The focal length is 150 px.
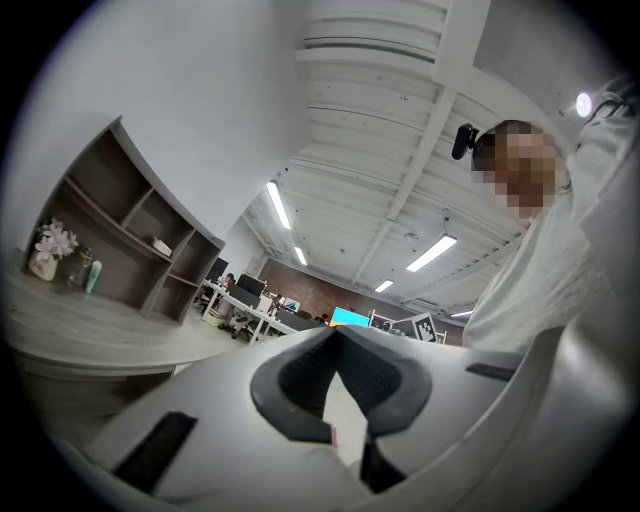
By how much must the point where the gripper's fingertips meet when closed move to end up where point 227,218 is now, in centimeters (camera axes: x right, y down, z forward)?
(-76.0, -31.6, 90.7)

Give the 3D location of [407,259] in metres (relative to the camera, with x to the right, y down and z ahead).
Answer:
(1.852, 0.152, 3.192)

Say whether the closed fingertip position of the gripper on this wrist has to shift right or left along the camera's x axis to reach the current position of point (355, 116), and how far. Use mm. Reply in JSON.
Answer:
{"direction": "right", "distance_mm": 291}

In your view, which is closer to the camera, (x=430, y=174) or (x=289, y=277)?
(x=430, y=174)

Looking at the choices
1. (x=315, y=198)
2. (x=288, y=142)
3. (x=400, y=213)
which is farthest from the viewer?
(x=315, y=198)

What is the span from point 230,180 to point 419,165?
1.68 meters

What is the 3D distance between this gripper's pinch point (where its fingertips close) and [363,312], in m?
5.34

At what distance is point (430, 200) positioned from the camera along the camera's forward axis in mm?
1735

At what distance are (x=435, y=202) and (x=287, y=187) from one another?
2452 millimetres

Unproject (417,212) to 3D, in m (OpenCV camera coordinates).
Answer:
(1.362, -0.603, 2.014)

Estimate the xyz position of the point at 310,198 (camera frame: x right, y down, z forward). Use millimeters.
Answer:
(-286, -1001, 2668)

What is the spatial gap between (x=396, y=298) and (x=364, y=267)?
227.0 cm

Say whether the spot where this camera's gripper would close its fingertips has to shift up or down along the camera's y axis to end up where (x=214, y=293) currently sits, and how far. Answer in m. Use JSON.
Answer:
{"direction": "down", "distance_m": 0.742}

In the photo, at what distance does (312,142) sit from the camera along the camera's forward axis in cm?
166.7

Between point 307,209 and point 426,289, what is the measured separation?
3975mm

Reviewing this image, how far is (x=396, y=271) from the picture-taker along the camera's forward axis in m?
3.89

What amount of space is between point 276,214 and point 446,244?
349.9cm

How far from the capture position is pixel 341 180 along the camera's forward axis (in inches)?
81.24

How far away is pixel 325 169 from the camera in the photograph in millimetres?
1996

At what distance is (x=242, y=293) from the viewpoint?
2650 mm

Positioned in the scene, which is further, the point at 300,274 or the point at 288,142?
the point at 300,274

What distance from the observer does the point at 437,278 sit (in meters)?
3.35

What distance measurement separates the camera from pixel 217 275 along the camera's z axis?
271.5 centimetres

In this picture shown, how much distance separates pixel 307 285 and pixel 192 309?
3350mm

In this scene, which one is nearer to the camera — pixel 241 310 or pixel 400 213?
pixel 400 213

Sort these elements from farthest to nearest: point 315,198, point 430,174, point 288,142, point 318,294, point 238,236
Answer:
point 318,294, point 238,236, point 315,198, point 430,174, point 288,142

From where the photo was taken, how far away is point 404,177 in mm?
1613
